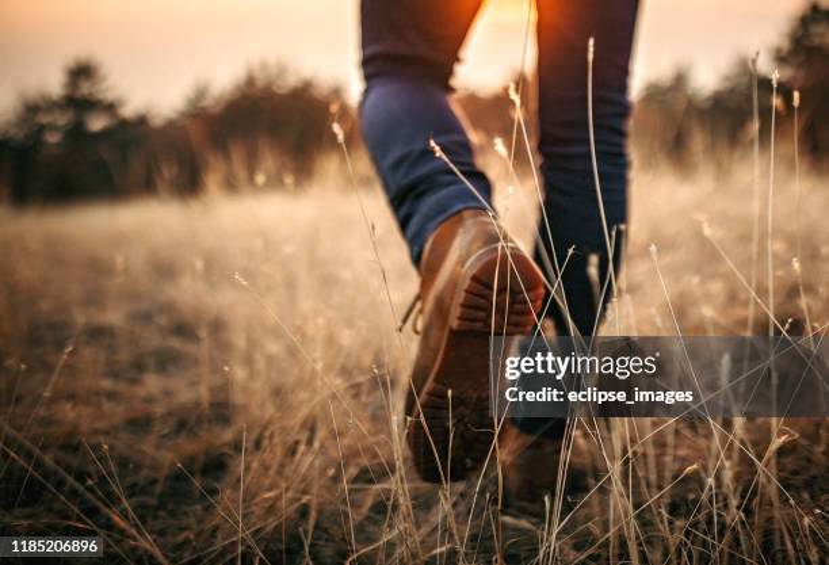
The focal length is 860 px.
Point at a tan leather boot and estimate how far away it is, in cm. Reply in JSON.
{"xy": [461, 340], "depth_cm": 90.6}
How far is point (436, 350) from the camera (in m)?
0.928
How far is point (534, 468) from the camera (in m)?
1.020
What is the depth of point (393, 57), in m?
1.028
